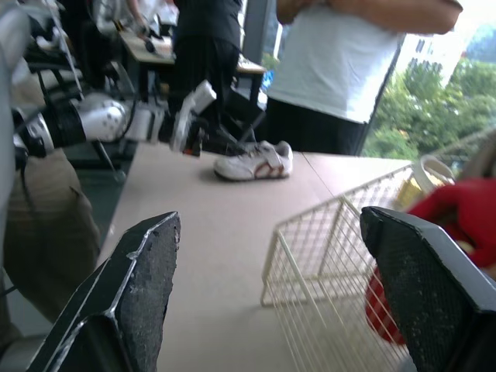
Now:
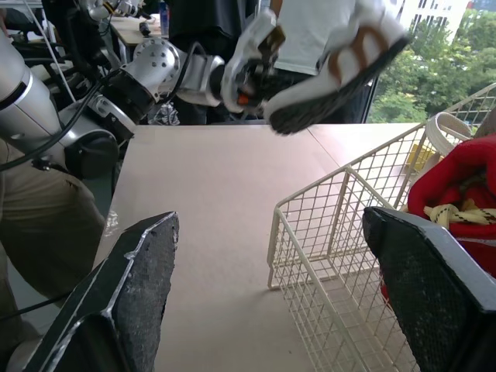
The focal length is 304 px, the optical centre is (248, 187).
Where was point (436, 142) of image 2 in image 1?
[421, 182]
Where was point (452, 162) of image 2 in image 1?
[433, 201]
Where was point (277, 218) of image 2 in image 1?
[274, 236]
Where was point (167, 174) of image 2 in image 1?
[170, 189]
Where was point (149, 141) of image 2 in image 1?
[153, 158]
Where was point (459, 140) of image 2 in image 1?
[441, 182]
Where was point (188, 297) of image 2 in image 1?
[185, 306]
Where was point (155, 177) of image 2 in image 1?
[159, 191]
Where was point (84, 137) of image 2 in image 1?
moved
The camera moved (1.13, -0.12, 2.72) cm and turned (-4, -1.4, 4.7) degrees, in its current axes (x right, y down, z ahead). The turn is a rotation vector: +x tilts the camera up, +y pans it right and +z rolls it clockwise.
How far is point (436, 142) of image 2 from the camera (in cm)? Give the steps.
Match in image 1: (421, 182)
Lens distortion: small
Corrected for the turn = (421, 182) rotated by (4, 1.4, -4.7) degrees = (430, 146)
Parallax in x = 430 − 436 = -6 px, too small to triangulate
Depth ≈ 22.1 cm
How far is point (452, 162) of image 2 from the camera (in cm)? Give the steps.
Match in image 1: (433, 201)
Lens distortion: small
Corrected for the turn = (433, 201) rotated by (4, 1.4, -4.7) degrees = (443, 164)
Parallax in x = 443 − 452 = -9 px, too small to triangulate
Depth ≈ 17.3 cm
